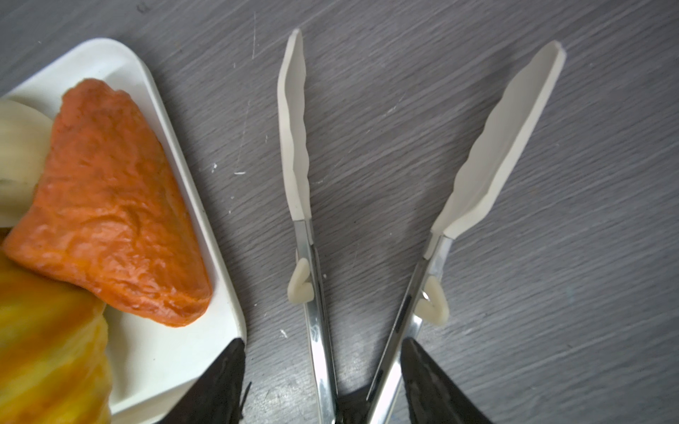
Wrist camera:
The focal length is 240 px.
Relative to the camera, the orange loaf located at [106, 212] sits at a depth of 11 centimetres.
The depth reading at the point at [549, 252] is 13 centimetres.
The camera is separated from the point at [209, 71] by 15 centimetres.
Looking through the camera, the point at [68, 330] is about 12 centimetres away.
